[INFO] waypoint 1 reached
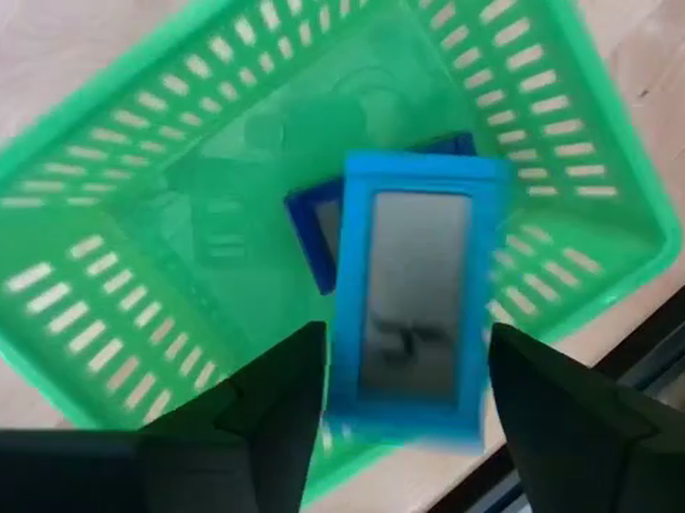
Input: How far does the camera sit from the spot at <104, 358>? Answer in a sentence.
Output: The estimated depth of the spot at <104, 358> from the camera is 13.4 cm.
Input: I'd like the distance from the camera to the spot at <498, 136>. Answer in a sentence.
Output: Seen from the camera, the spot at <498, 136> lies at a depth of 16.1 cm.
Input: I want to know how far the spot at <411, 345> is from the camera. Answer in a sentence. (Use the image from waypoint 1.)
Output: Measured from the camera, the spot at <411, 345> is 9.3 cm away.
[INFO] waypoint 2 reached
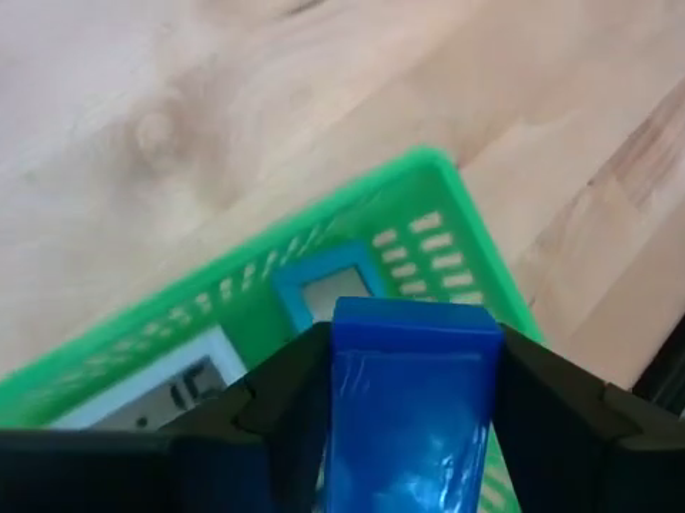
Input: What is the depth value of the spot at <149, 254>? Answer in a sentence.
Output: As far as I can tell, the spot at <149, 254> is 16.3 cm from the camera.
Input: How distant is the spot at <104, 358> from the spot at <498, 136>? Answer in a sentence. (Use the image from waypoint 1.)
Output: The straight-line distance between the spot at <498, 136> and the spot at <104, 358> is 14.5 cm.
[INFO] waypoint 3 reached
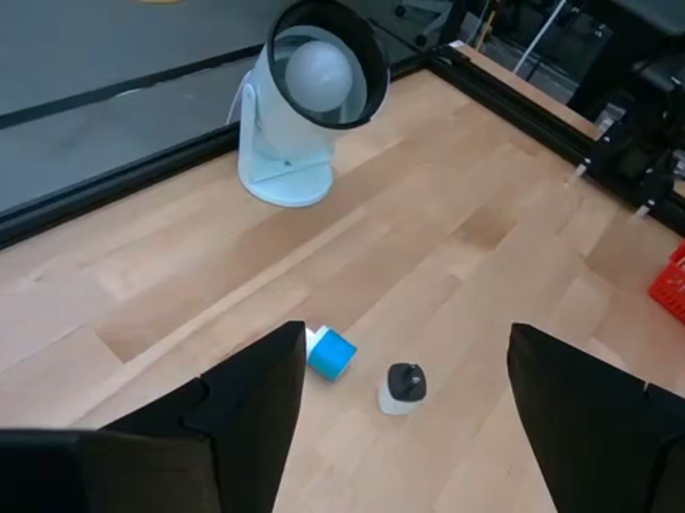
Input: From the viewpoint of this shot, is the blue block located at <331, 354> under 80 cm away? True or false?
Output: true
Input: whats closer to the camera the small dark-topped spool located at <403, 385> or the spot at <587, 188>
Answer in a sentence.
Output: Checking the small dark-topped spool located at <403, 385> against the spot at <587, 188>, the one with less depth is the small dark-topped spool located at <403, 385>.
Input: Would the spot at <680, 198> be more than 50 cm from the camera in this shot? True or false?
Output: true
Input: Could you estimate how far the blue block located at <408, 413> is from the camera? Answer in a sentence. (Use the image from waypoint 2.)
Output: The depth at the blue block located at <408, 413> is 9.2 cm.
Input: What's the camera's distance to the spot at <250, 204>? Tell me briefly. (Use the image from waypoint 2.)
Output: The spot at <250, 204> is at a depth of 17.5 cm.
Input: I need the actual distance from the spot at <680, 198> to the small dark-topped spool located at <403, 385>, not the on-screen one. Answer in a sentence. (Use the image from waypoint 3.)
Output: In the real scene, the spot at <680, 198> and the small dark-topped spool located at <403, 385> are separated by 62.7 cm, point to point.
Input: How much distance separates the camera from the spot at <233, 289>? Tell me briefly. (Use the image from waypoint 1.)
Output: The spot at <233, 289> sits 17.5 cm from the camera.
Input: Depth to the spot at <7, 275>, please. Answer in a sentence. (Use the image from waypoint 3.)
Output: The camera sees the spot at <7, 275> at a depth of 36.8 cm.
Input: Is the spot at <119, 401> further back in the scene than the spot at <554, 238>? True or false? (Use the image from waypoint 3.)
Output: false
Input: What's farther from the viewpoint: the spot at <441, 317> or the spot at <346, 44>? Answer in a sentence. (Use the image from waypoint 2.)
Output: In terms of distance to the camera, between the spot at <441, 317> and the spot at <346, 44> the larger belongs to the spot at <346, 44>.
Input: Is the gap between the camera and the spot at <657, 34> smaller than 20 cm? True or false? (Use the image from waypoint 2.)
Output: false
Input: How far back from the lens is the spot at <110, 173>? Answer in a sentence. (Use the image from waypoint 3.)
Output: The spot at <110, 173> has a depth from the camera of 44.2 cm.
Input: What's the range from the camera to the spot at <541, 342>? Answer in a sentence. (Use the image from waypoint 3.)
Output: Measured from the camera, the spot at <541, 342> is 9.1 cm away.
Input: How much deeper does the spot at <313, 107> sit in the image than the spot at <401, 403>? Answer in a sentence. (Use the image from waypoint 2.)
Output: Subtracting the depth of the spot at <401, 403> from that of the spot at <313, 107> gives 9.4 cm.
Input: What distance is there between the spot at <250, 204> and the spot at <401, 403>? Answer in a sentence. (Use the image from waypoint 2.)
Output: A string stretched from the spot at <250, 204> to the spot at <401, 403> would measure 10.7 cm.
